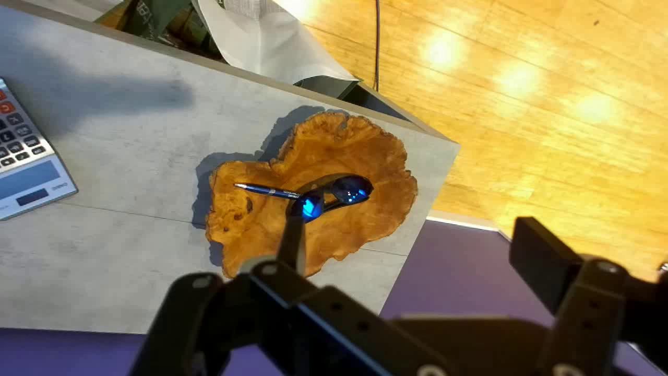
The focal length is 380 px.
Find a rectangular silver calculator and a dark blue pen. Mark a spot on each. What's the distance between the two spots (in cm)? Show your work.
Rectangular silver calculator: at (35, 180), depth ~ 45.8 cm
Dark blue pen: at (256, 188), depth ~ 52.3 cm
Offset in the image plane ~ 25.0 cm
Depth offset = 52.3 - 45.8 = 6.5 cm
Total distance = sqrt(offset in the image plane**2 + depth offset**2) = sqrt(25.0**2 + 6.5**2) = 25.8 cm
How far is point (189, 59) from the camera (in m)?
0.480
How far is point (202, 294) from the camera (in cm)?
10.3
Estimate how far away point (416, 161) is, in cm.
61.9
